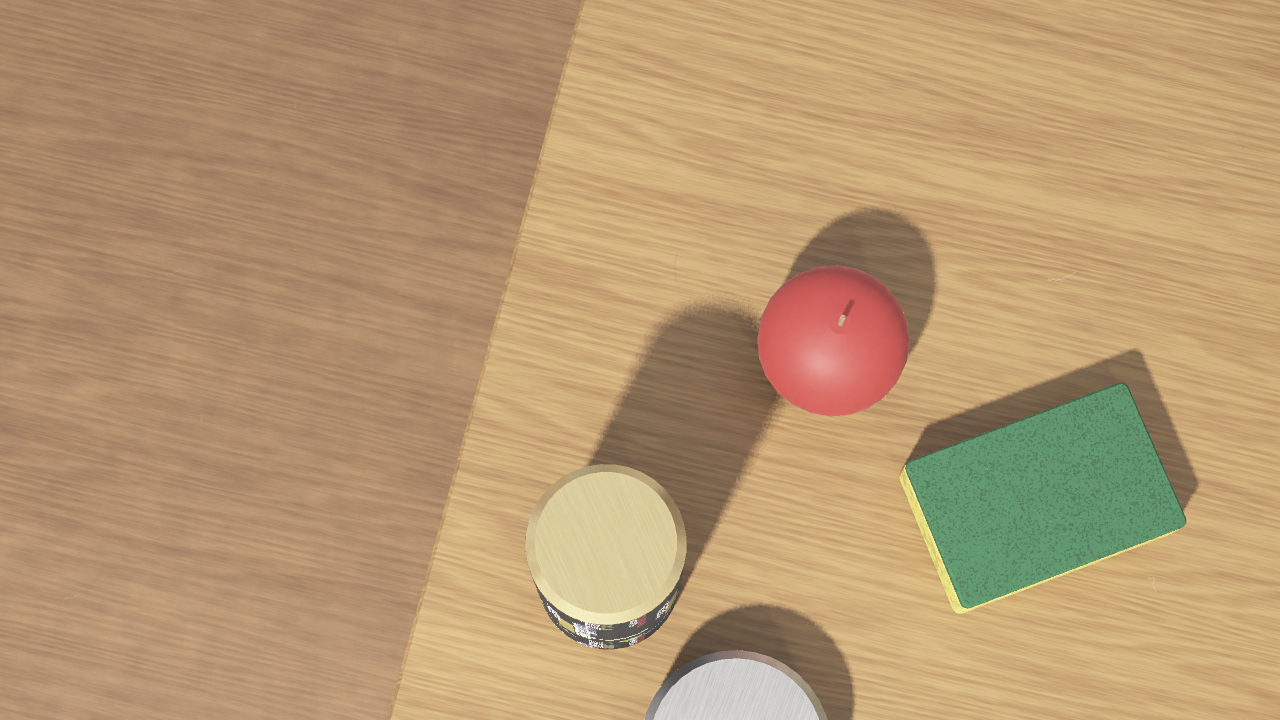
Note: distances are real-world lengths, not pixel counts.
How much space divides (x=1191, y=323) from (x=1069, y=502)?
0.119m

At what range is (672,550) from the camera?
800mm

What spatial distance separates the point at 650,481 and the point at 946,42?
0.309 meters

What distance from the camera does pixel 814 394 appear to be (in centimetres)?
89.1

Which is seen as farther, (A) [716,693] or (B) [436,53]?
(B) [436,53]

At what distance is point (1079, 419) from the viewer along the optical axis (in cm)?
91.0

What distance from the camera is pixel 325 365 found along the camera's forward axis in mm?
1805

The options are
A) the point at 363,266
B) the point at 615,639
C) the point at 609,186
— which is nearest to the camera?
the point at 615,639

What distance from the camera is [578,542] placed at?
0.801 metres

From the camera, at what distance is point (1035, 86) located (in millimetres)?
978

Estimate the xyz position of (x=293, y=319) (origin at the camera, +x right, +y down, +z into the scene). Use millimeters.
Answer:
(-319, -37, 1815)

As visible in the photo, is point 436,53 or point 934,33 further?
point 436,53

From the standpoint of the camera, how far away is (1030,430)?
0.909 meters

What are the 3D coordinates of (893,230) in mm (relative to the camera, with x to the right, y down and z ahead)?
(124, -63, 960)

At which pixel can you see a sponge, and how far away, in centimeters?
(1041, 497), 90.1 centimeters

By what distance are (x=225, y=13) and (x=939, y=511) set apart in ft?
3.905

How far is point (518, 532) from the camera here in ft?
3.034

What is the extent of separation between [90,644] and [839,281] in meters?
1.070
